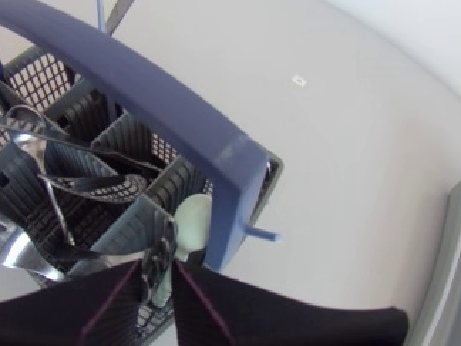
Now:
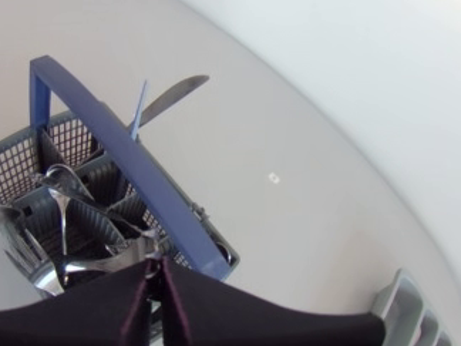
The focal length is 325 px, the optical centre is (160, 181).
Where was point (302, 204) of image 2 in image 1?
[340, 103]
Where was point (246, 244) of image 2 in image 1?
[288, 156]
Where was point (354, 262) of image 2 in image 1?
[415, 161]
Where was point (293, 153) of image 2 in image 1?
[314, 50]
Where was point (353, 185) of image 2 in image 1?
[390, 75]
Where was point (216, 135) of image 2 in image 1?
[221, 49]
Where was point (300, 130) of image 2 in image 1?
[315, 26]
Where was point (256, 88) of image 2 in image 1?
out of view
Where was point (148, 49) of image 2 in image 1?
out of view
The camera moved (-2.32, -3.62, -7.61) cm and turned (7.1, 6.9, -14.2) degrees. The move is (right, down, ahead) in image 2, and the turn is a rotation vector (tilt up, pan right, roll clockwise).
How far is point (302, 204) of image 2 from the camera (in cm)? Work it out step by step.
In image 1: (340, 103)
Lens distortion: too large to triangulate
Depth by eye ~ 48.8 cm
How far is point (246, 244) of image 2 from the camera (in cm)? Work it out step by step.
In image 1: (288, 156)
Lens distortion: too large to triangulate
Depth by eye ~ 42.5 cm
